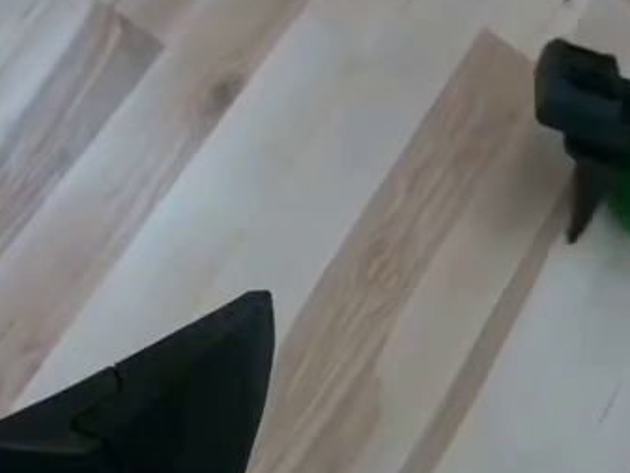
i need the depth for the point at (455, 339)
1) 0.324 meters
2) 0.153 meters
1
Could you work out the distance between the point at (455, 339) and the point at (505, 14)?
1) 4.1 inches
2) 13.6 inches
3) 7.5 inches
3
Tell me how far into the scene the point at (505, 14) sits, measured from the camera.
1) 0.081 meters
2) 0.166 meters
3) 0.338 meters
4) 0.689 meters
3
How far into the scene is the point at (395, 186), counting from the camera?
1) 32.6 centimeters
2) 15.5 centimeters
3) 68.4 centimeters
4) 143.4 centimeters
1
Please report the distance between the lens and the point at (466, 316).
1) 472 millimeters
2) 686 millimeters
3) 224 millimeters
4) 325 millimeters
4
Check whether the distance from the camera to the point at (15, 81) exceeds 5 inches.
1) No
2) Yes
2
